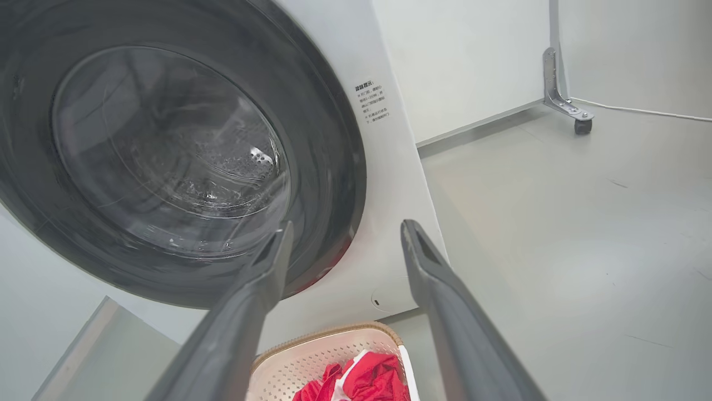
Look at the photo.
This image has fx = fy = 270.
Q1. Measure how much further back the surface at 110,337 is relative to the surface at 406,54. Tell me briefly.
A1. The surface at 110,337 is farther from the camera than the surface at 406,54 by 16.4 centimeters.

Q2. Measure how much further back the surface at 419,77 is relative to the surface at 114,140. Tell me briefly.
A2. The surface at 419,77 is farther from the camera than the surface at 114,140 by 54.1 centimeters.

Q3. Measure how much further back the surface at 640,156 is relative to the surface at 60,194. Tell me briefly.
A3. The surface at 640,156 is farther from the camera than the surface at 60,194 by 33.1 centimeters.

